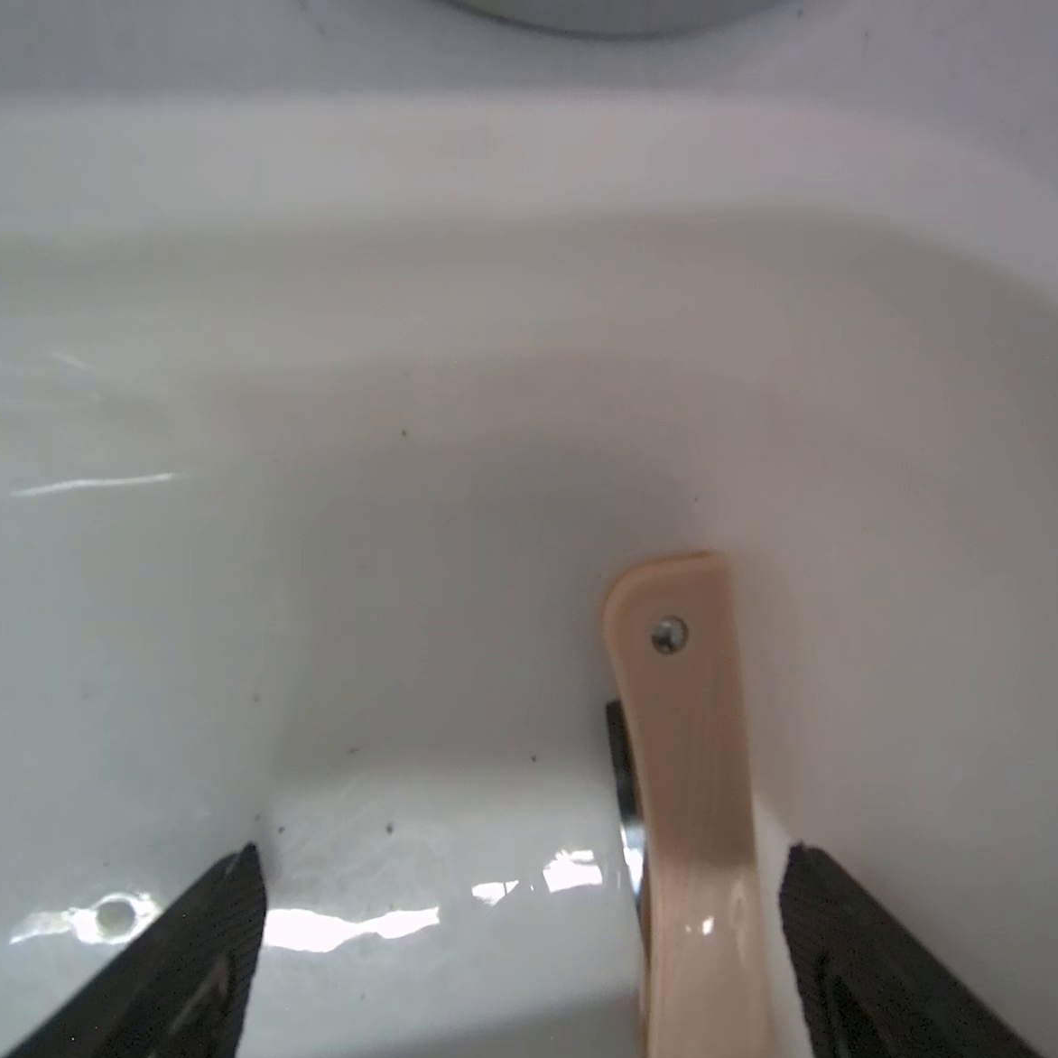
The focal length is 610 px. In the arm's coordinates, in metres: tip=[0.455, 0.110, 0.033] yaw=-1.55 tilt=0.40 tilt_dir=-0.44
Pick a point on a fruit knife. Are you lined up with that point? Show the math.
Fruit knife: at (695, 795)
Going straight down, the gripper lands at: (513, 841)
Error right in the picture: about 0.028 m
Error up in the picture: about 0.012 m
Picture right, in the arm's axes = (cos(yaw), sin(yaw)) = (cos(-1.55), sin(-1.55)) = (0.021, -1.000)
Picture up, in the arm's axes = (-sin(yaw), cos(yaw)) = (1.000, 0.021)
Move = error right * picture right + error up * picture up = 0.028 * (0.021, -1.000) + 0.012 * (1.000, 0.021) = (0.013, -0.028) m
Goal = tip + move = (0.455, 0.110) + (0.013, -0.028) = (0.468, 0.082) m
Distance to move = sqrt(0.013^2 + (-0.028)^2) = 0.031 m
Lined up (within 0.02 m)? 0.031 >= 0.02, so no
